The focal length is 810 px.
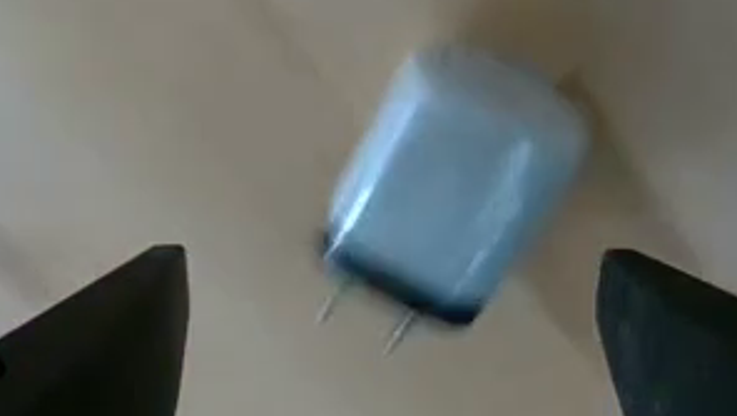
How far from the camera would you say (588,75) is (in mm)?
132

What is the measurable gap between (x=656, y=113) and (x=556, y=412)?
6.3 cm

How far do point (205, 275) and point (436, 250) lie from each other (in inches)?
2.58

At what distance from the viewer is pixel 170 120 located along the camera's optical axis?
0.150 metres

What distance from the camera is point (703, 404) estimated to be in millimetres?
85

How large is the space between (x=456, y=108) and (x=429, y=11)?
0.031 meters

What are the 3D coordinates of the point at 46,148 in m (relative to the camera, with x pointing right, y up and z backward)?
(-0.065, 0.012, -0.159)

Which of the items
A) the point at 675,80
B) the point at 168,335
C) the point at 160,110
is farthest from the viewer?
the point at 160,110

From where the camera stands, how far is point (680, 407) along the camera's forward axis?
8.9cm

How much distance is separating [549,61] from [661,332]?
5.5 cm

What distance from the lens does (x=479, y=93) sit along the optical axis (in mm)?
107

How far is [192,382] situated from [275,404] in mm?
19

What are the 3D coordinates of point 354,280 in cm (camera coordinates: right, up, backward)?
(-0.2, -1.1, -12.1)

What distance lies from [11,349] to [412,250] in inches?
2.31

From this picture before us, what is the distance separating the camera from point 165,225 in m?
0.161

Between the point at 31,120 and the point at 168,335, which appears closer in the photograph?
the point at 168,335

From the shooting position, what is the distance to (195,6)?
139 millimetres

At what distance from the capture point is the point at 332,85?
0.141 meters

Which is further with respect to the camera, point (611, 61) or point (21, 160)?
point (21, 160)

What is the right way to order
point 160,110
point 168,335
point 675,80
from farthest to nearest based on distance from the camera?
point 160,110, point 675,80, point 168,335

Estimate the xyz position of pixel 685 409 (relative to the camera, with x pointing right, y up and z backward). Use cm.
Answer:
(3.3, -2.1, -8.8)

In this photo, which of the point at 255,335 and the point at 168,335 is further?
the point at 255,335

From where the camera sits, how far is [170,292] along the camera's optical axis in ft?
0.317
